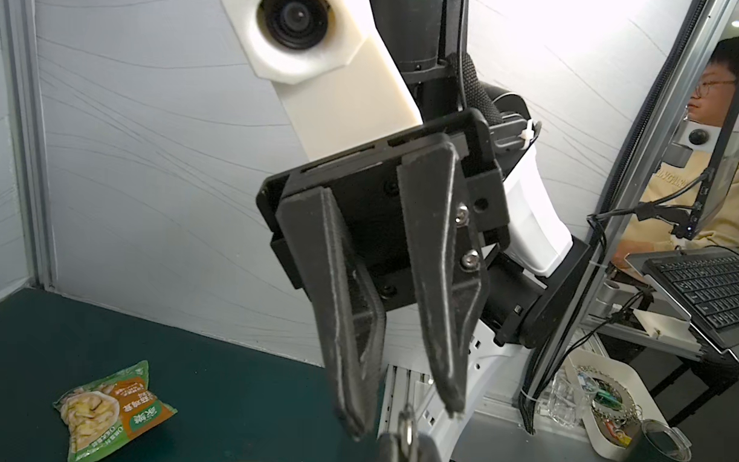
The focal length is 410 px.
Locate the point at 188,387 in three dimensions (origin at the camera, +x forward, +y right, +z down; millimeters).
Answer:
(721, -301, 246)

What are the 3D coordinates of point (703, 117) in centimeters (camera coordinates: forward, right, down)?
(59.2, 52.8, -16.8)

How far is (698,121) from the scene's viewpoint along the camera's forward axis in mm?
576

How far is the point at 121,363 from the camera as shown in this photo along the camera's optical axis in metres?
0.741

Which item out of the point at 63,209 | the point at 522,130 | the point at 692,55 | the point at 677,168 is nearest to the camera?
the point at 522,130

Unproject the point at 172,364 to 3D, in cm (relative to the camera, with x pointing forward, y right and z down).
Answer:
(75.6, -34.2, 22.0)

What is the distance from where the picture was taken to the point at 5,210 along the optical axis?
0.806 metres

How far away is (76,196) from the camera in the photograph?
0.837 metres

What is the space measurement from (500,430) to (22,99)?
1024 millimetres

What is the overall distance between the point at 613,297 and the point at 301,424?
0.580 metres

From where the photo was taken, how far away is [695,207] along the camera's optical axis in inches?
17.66

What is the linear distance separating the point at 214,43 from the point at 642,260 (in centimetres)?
76.1

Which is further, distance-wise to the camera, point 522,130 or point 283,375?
point 283,375

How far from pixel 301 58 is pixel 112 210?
2.710 ft

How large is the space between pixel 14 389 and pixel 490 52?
0.859 metres

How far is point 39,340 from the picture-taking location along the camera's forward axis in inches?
29.60

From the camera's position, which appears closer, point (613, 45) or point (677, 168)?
point (613, 45)

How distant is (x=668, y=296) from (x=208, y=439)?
711 millimetres

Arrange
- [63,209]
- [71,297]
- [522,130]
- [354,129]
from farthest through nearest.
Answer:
1. [71,297]
2. [63,209]
3. [522,130]
4. [354,129]

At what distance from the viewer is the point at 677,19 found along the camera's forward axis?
53.6 centimetres

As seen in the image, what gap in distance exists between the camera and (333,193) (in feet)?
0.540

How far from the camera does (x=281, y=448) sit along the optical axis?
2.145 ft
